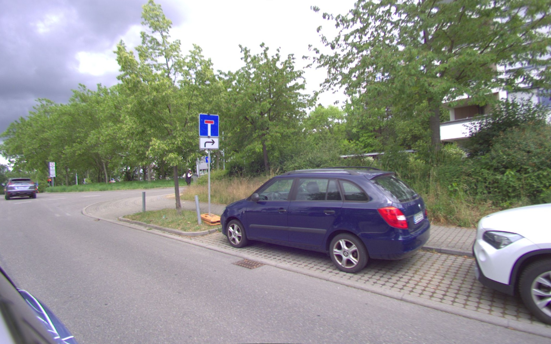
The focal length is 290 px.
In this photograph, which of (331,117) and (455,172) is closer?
(455,172)

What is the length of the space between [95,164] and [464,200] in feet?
249

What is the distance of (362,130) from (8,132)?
195 feet

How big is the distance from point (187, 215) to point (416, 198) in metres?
7.64

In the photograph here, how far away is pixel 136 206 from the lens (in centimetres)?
1415

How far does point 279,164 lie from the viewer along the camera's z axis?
12256mm

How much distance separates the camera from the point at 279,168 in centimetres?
1210

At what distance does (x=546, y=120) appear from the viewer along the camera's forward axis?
699 cm

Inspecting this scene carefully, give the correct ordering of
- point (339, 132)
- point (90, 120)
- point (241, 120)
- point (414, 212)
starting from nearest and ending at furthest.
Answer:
point (414, 212)
point (241, 120)
point (90, 120)
point (339, 132)

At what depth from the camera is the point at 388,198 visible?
158 inches

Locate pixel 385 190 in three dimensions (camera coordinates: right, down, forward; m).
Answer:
(1.67, 0.27, 4.17)

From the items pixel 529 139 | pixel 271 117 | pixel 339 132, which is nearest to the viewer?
pixel 529 139

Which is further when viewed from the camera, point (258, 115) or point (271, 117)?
point (271, 117)

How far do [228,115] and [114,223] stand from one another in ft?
19.8

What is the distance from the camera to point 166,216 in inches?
385

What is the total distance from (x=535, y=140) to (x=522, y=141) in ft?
0.75

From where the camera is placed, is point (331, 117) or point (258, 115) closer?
point (258, 115)

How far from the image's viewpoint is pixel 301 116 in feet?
42.3

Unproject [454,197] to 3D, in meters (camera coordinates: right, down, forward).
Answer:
(4.31, 0.60, 6.74)

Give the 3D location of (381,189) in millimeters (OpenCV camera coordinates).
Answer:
(1585, 250, 4113)

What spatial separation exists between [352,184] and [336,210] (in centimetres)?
47

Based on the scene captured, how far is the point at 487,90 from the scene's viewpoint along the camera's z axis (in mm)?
5773

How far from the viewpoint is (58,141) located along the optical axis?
38612 mm
